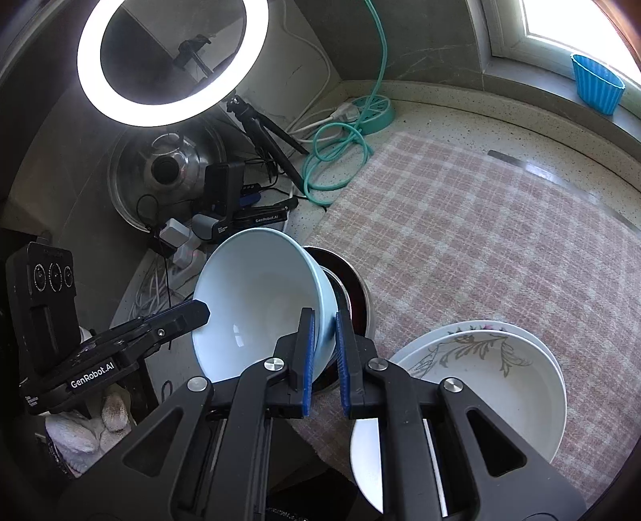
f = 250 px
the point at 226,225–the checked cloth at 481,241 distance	336 mm.
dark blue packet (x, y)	No dark blue packet in this image.
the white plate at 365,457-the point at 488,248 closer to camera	The white plate at 365,457.
